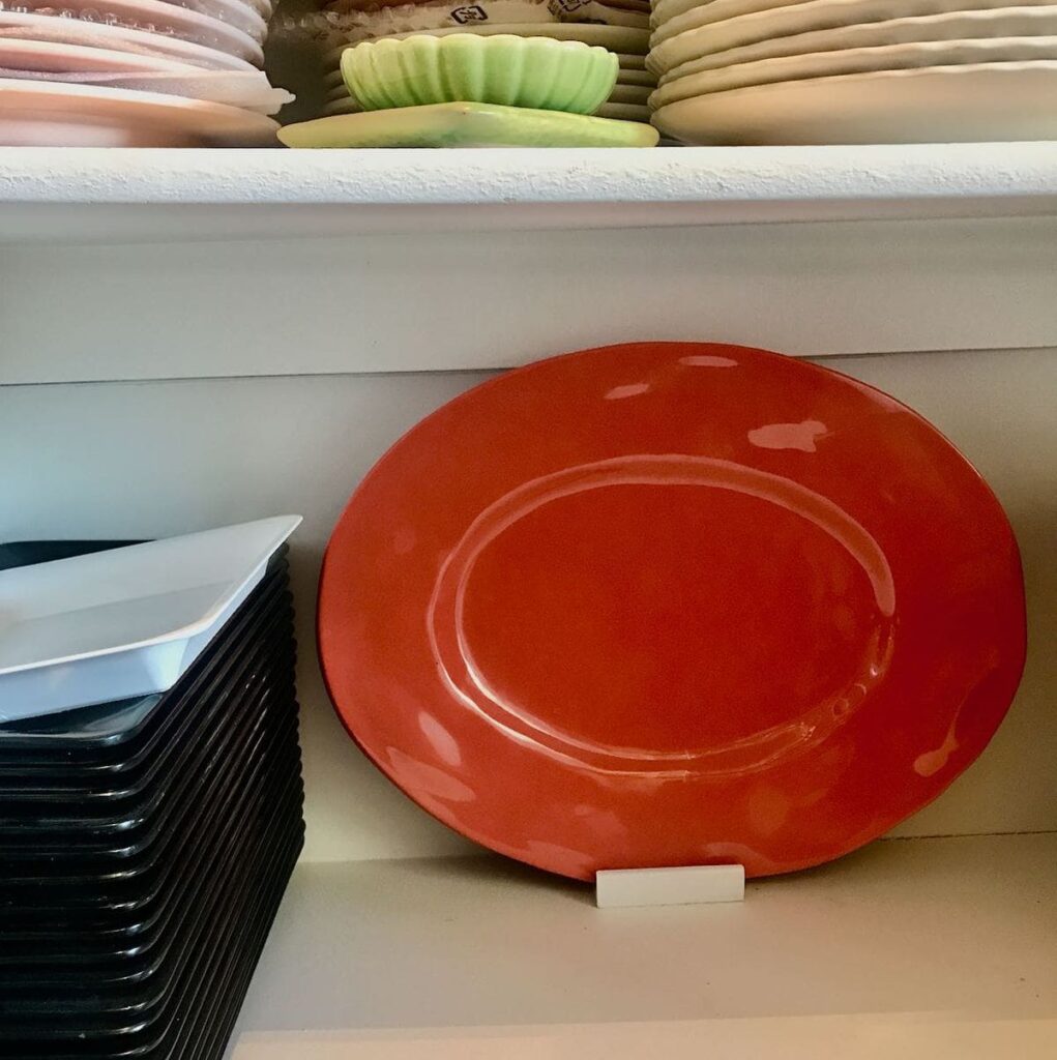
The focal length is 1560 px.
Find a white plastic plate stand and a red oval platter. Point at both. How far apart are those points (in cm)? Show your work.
White plastic plate stand: pixel (669, 885), depth: about 96.5 cm
Red oval platter: pixel (673, 613), depth: about 98.0 cm
Gap across the image: about 16.8 cm
Depth gap = 98.0 - 96.5 = 1.5 cm
Straight-line distance = sqrt(gap across the image^2 + depth gap^2) = sqrt(16.8^2 + 1.5^2) = 16.9 cm
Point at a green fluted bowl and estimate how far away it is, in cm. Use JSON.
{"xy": [479, 71], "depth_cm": 74.1}
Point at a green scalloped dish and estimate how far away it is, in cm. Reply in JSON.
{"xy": [467, 128], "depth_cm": 73.8}
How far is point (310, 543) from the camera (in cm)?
100.6
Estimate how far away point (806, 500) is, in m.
0.955
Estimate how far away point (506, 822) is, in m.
0.960
